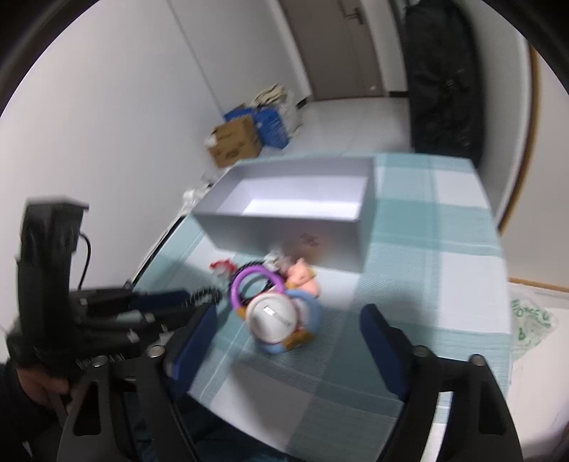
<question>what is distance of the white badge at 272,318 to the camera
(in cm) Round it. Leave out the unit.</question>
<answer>16</answer>
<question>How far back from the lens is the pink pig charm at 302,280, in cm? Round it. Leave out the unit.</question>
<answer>18</answer>
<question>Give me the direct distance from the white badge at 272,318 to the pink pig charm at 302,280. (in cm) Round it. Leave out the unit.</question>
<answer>4</answer>
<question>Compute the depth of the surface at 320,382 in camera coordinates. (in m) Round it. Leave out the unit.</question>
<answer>0.13</answer>
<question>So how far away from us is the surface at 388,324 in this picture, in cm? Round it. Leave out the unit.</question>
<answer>9</answer>
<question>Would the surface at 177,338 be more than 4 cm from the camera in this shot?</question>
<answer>yes</answer>
